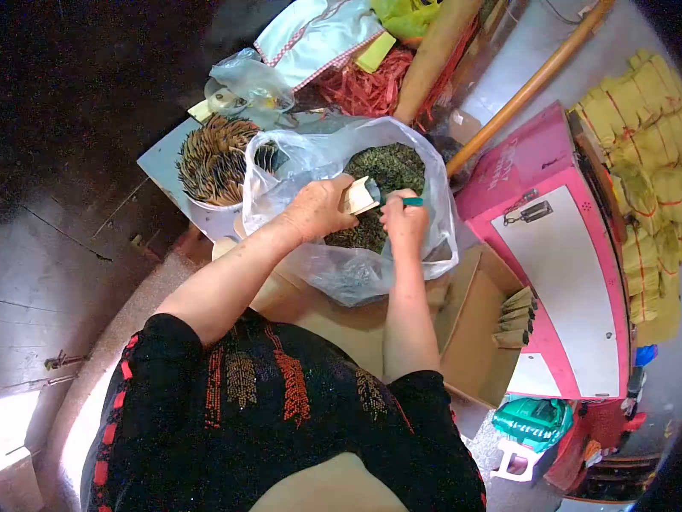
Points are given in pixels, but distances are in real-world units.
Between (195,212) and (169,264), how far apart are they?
48.9 cm

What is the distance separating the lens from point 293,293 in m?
0.450

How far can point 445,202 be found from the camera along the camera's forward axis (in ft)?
1.433

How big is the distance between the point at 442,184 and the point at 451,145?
0.531 m

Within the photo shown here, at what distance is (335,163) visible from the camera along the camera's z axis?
0.425 meters

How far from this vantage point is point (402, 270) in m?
0.388

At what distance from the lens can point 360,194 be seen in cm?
35.5

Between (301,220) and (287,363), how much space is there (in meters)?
0.165

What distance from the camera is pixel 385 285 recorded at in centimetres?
42.5

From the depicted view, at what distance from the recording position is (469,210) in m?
0.895

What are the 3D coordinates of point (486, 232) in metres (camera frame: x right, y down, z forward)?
(0.398, -0.063, 0.630)

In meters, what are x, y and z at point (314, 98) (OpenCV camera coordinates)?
(-0.055, -0.369, 0.533)

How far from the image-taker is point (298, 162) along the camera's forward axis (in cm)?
36.7

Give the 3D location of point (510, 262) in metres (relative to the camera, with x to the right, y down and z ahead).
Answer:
(0.483, 0.019, 0.631)

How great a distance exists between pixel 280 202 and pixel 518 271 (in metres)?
0.672

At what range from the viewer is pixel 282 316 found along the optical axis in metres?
0.454

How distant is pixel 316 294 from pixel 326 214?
0.179 metres
